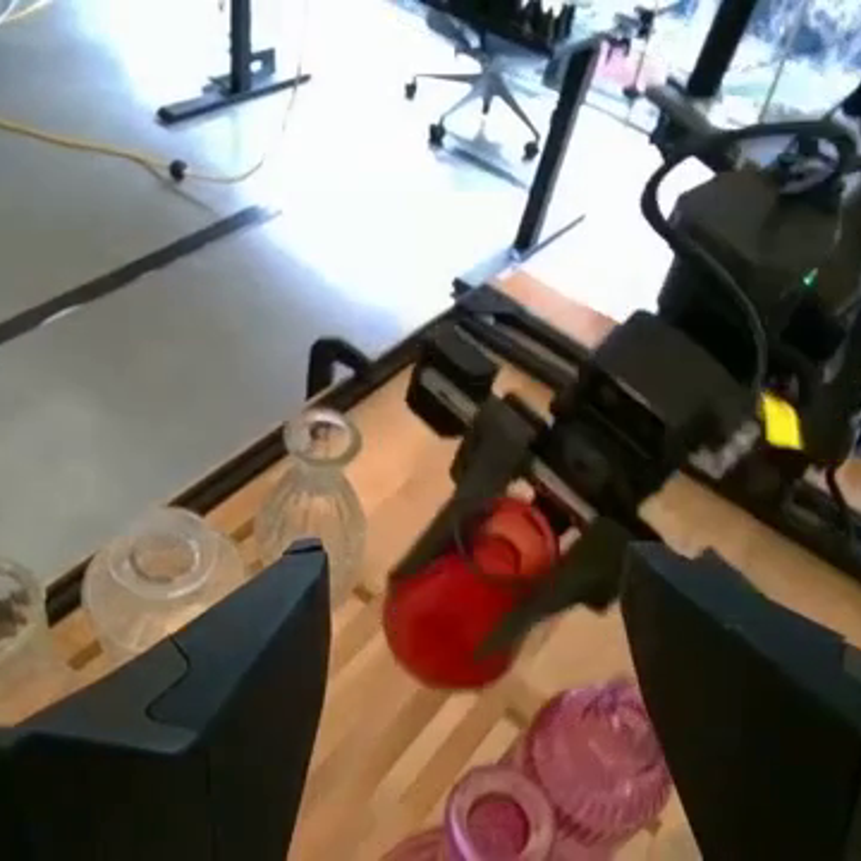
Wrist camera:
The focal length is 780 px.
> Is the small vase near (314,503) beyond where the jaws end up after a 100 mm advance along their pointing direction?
yes
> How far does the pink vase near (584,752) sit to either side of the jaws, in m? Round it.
0.06 to the right
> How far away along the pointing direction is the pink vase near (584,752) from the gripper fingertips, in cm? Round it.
15
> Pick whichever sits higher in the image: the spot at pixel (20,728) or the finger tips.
the finger tips
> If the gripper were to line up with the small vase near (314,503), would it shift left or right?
left
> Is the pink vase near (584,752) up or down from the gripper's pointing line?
down
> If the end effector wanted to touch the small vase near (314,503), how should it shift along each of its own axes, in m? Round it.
0.06 to the left, 0.11 down and 0.27 forward
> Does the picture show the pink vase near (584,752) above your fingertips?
no
